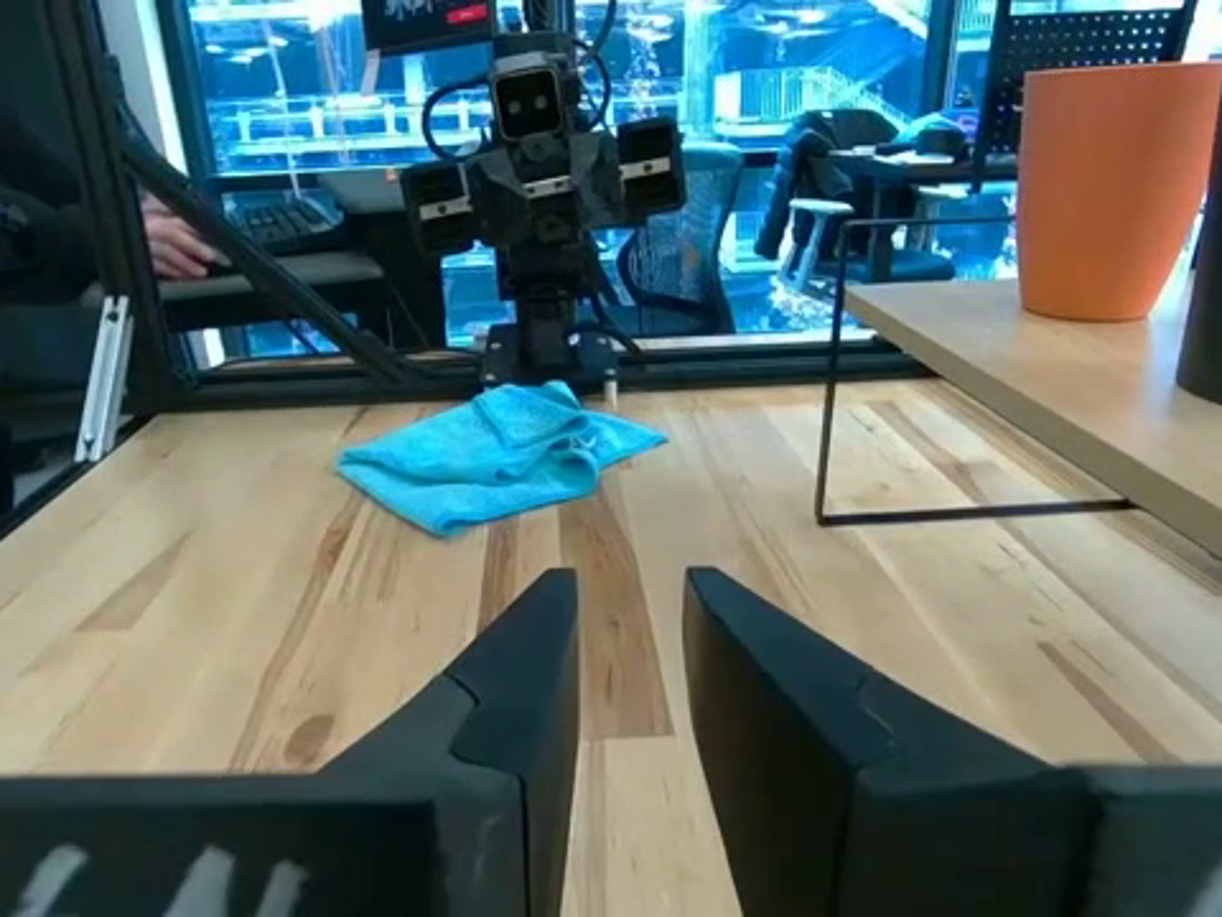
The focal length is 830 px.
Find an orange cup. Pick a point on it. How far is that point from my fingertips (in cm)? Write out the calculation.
Where the fingertips would meet: pixel (643, 602), depth ≈ 10.9 cm
Orange cup: pixel (1116, 118), depth ≈ 32.3 cm
Forward = object depth − fingertip depth = 32.3 − 10.9 = 21.4 cm
Right of the fingertips ≈ 20.8 cm
Down from the fingertips ≈ -15.4 cm
Distance = √(forward² + right² + down²) = √(21.4² + 20.8² + (-15.4)²) = 33.6 cm
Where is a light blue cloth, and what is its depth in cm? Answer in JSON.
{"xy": [510, 454], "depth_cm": 60.5}
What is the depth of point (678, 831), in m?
0.30
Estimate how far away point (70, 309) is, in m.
0.83
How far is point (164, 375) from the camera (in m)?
0.74
